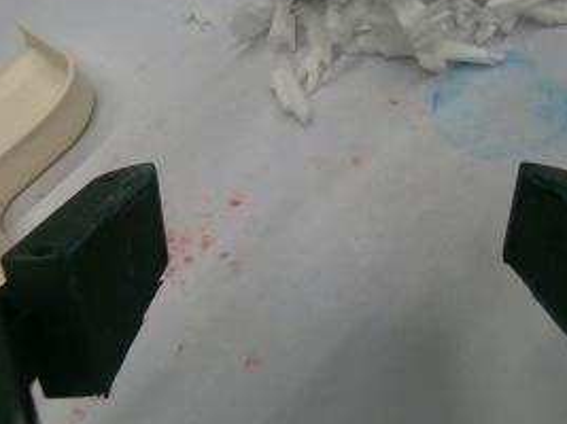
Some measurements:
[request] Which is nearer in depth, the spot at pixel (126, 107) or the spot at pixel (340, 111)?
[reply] the spot at pixel (340, 111)
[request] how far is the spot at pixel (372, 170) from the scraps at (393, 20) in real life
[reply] 5.9 centimetres
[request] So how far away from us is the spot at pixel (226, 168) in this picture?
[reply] 17.8 centimetres
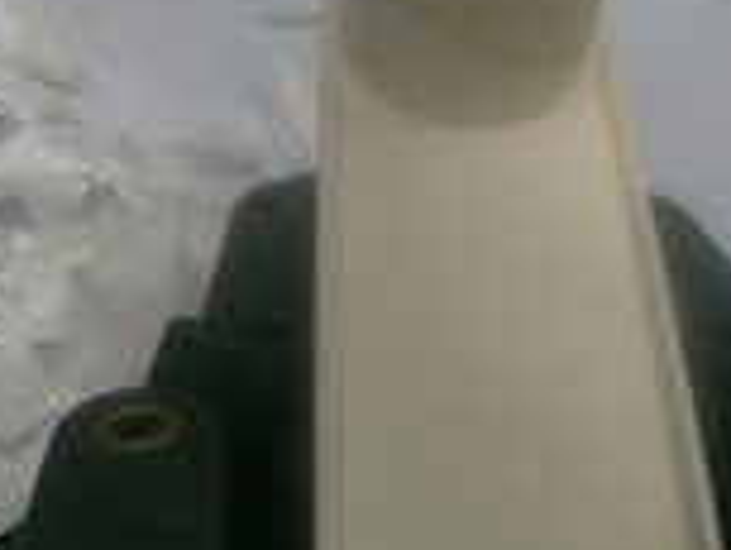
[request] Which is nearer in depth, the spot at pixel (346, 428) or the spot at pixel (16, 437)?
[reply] the spot at pixel (346, 428)
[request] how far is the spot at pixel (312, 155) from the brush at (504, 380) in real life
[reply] 13.5 centimetres
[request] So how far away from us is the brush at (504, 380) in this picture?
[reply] 7.9 centimetres
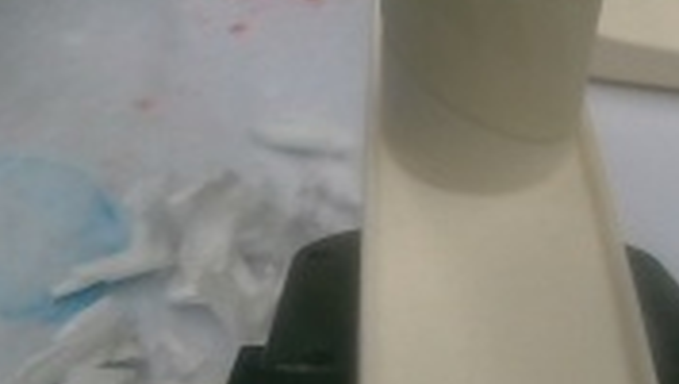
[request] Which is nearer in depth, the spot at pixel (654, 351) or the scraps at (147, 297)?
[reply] the spot at pixel (654, 351)
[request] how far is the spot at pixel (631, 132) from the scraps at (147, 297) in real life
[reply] 16.8 centimetres
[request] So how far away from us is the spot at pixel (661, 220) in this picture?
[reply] 24.6 centimetres
